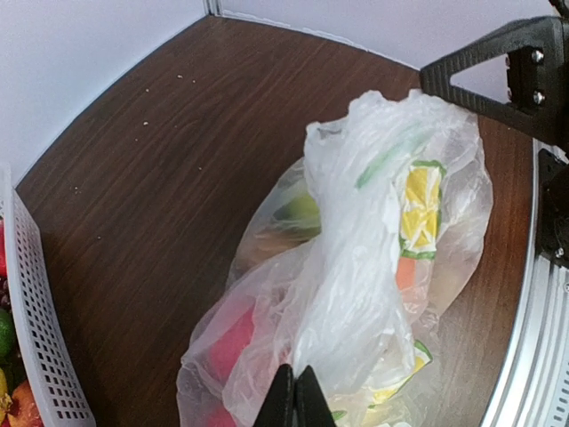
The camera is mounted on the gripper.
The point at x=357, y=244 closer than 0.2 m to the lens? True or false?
True
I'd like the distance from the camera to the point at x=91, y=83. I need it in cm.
42.3
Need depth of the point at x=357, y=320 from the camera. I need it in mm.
96
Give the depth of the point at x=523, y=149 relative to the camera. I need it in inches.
14.3
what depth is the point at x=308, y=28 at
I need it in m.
0.550
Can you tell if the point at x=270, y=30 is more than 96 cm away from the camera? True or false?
False
